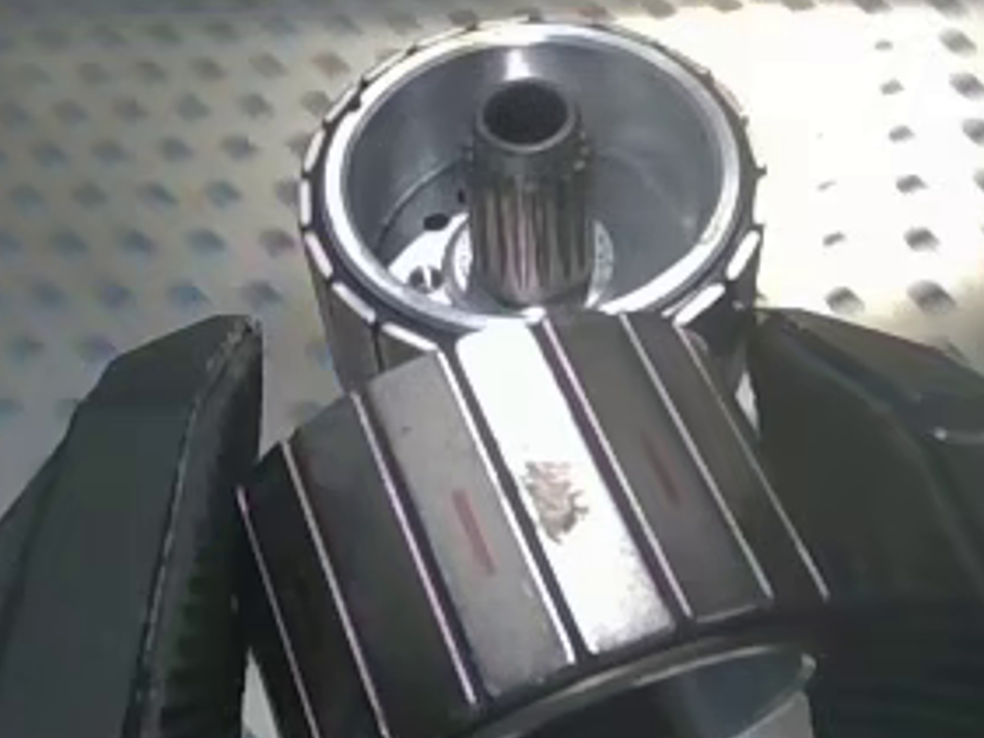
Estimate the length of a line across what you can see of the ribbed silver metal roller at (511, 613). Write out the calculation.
Actual span ≈ 3.2 cm
Opposite edges: (276, 716), (774, 500)
Apparent span = √((774 − 276)² + (716 − 500)²) = 543 px
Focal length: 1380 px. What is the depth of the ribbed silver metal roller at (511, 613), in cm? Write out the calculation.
Distance = focal length × actual span ÷ apparent span = 1380 × 3.2 ÷ 543 = 8.1 cm
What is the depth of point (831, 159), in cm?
25.1
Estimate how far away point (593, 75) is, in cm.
11.0
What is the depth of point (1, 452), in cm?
23.4
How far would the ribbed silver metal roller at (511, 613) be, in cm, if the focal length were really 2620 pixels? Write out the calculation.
Distance = focal length × actual span ÷ apparent span = 2620 × 3.2 ÷ 543 = 15.4 cm
